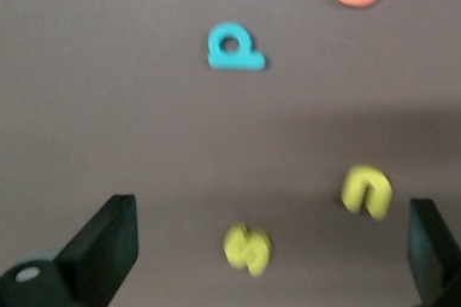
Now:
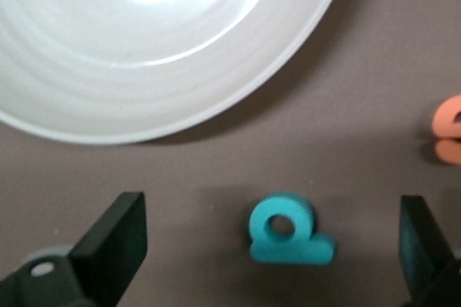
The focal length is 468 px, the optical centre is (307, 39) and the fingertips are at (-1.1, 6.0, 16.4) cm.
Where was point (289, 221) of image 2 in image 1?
[236, 41]
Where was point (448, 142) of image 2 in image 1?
out of view
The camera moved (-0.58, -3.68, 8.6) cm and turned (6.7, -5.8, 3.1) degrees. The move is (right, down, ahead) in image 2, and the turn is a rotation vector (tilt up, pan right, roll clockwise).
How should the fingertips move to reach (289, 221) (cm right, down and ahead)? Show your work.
In image 1: (236, 41)
Lens distortion: small
With the camera's turn undone = (236, 41) rotated by (-6.7, 5.8, -3.1) degrees = (285, 98)
Parallax in y = 98 − 221 = -123 px
Pixels from centre = 98 − 39 = 59 px
Depth = (focal length × move down − pixels from centre × move ahead) ÷ parallax = (468 × (-3.68) − 59 × 8.6) ÷ (-123) = (-1722.24 − 507.4) ÷ (-123) = -2229.64 ÷ (-123) = 18.1 cm
Right of the camera = (x − centre x) × depth ÷ focal length = (289 − 307) × 18.1 ÷ 468 = -0.7 cm
Down from the camera = (y − centre y) × depth ÷ focal length = (221 − 39) × 18.1 ÷ 468 = 7.0 cm
From the fingertips = (right, down, depth) − fingertips = (-0.7, 7.0, 18.1) − (-1.1, 6.0, 16.4) = (0.4, 1.0, 1.7) cm
Between the fingers? no
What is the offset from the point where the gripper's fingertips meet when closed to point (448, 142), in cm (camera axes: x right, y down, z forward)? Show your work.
In image 1: out of view, so can't triangulate
Depth by eye ≈ 17.0 cm
Right of the camera = (x − centre x) × depth ÷ focal length = (448 − 307) × 17.0 ÷ 468 = 5.1 cm
Down from the camera = (y − centre y) × depth ÷ focal length = (142 − 39) × 17.0 ÷ 468 = 3.7 cm
From the fingertips = (right, down, depth) − fingertips = (5.1, 3.7, 17.0) − (-1.1, 6.0, 16.4) = (6.2, -2.3, 0.6) cm
Between the fingers? no
